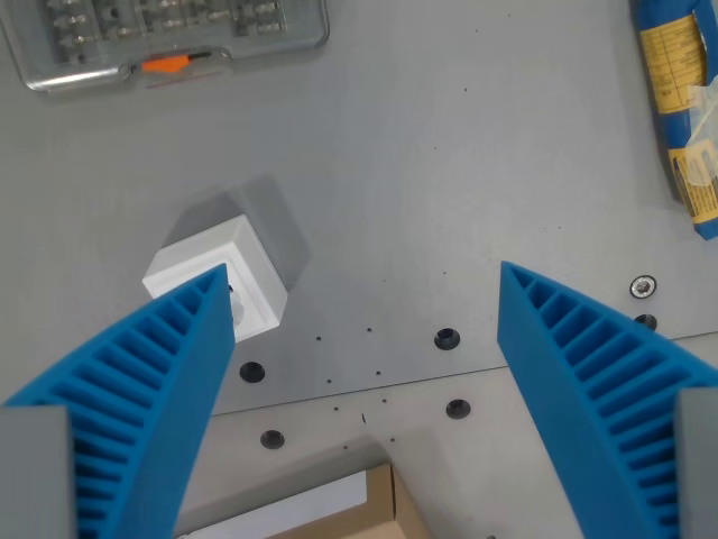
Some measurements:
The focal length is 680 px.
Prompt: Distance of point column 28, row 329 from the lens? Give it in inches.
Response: 18.3 in

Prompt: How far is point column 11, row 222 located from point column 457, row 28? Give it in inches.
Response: 11.7 in

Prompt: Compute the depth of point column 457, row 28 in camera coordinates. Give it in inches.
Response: 15.2 in

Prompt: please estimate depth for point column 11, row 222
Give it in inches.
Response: 17.0 in

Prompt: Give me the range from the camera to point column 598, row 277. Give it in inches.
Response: 18.0 in

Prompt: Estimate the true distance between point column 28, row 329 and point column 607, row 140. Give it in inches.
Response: 15.7 in

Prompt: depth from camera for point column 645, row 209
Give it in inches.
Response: 17.2 in

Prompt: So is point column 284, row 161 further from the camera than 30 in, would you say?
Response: no

